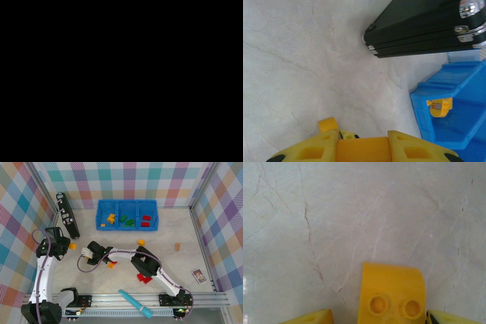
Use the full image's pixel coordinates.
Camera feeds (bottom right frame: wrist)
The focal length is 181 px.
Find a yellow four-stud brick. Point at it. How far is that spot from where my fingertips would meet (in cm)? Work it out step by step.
Where the fingertips would meet: pixel (379, 318), depth ≈ 9.3 cm
Yellow four-stud brick: pixel (390, 291), depth ≈ 8.6 cm
Ahead = object depth - fingertip depth = 8.6 - 9.3 = -0.7 cm
Right of the fingertips ≈ 0.5 cm
Down from the fingertips ≈ -1.6 cm
Straight-line distance = sqrt(ahead^2 + right^2 + down^2) = sqrt((-0.7)^2 + 0.5^2 + (-1.6)^2) = 1.8 cm
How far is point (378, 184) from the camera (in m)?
0.124
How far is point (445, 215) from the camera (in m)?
0.126
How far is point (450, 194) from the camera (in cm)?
13.1
